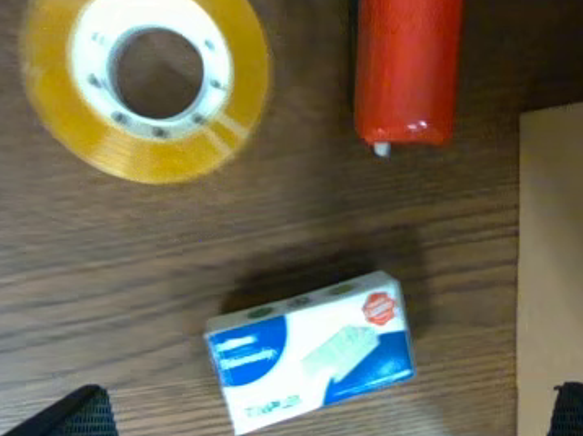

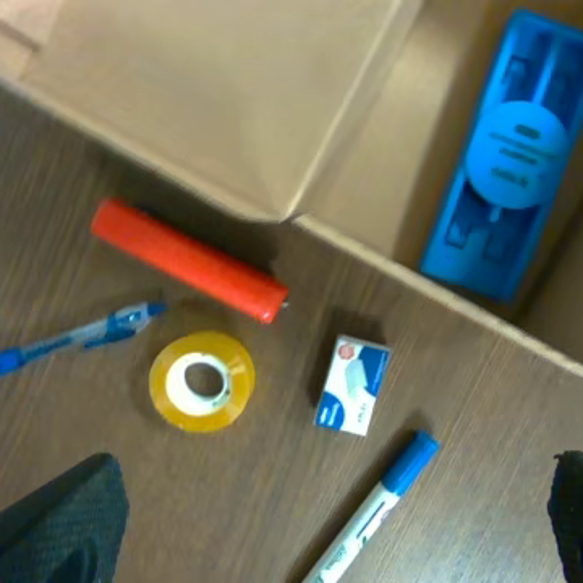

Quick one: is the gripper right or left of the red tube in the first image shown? left
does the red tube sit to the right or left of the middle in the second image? left
